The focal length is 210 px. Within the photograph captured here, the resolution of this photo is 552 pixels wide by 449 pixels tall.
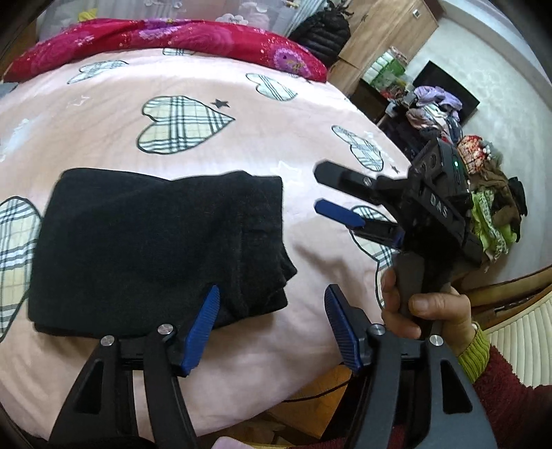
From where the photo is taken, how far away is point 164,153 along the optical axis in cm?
27.6

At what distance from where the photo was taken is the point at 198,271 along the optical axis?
0.153 metres

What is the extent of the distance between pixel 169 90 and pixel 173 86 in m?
0.028

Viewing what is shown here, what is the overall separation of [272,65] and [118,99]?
71.3 cm

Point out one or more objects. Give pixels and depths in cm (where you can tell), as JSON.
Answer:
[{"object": "pink bed cover", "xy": [173, 69], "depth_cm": 43.7}, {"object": "red floral quilt", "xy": [166, 38]}, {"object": "black pants", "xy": [155, 249], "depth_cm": 14.1}]

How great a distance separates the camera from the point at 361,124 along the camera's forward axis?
0.734 m

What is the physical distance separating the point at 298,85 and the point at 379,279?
31.85 inches

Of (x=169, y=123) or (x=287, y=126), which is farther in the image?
(x=287, y=126)

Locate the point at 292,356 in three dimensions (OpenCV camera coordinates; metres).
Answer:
(0.022, 0.136, 0.205)

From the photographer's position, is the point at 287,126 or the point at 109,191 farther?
the point at 287,126

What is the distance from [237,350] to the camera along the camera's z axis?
0.613ft

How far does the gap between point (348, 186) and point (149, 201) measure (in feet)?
0.499

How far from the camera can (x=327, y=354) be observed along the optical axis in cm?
22.1

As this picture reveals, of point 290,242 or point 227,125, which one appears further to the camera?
point 227,125

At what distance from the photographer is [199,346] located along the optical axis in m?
0.078

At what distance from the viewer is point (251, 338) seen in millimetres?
198

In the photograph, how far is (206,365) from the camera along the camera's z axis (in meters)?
0.168

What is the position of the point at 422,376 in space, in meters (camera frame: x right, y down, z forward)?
(0.056, 0.053, 0.050)
